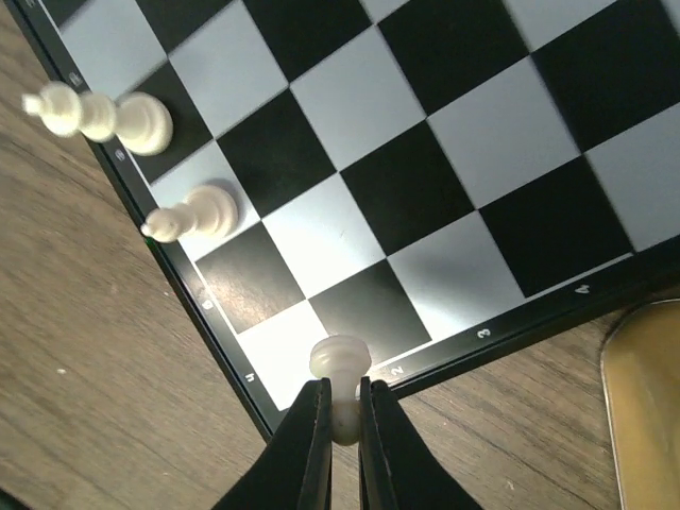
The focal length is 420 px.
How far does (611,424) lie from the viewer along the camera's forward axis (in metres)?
0.141

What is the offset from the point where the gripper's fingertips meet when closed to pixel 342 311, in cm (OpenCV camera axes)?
(0.0, -1.5, 4.7)

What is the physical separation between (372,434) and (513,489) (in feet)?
0.402

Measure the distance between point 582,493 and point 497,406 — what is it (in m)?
0.044

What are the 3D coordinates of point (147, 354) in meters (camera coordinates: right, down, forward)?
(-0.086, 0.045, 0.186)

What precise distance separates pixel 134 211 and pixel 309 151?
0.072 metres

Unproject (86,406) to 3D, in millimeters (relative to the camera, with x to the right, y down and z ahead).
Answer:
(-123, 74, 200)

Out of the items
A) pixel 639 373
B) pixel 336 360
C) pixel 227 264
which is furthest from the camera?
pixel 227 264

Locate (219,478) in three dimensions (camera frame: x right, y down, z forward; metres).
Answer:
(-0.055, 0.103, 0.189)

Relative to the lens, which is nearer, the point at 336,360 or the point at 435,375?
the point at 336,360

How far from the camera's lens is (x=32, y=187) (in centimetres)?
18.4

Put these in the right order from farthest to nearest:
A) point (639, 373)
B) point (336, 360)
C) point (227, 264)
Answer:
point (227, 264)
point (639, 373)
point (336, 360)

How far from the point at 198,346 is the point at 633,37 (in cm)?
18.3

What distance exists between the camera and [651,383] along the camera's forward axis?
11.3 cm

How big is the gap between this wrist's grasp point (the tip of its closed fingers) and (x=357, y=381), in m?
0.006

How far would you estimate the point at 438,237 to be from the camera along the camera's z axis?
130mm

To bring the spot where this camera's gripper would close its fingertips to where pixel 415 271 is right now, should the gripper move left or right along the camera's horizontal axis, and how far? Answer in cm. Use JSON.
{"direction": "right", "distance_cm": 2.4}

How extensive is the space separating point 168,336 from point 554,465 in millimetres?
163

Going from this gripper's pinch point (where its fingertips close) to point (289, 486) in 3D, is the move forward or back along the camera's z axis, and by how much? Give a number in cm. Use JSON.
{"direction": "back", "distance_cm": 4.1}

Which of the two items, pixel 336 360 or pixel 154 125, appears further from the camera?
pixel 154 125

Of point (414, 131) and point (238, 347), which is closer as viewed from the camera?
point (414, 131)

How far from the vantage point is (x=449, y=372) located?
13.8cm

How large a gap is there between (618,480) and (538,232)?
0.317 feet

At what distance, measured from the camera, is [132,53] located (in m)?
0.142

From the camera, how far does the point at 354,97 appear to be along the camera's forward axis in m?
0.127

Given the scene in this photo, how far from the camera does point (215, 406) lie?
18.2 cm

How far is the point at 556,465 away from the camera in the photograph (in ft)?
0.496
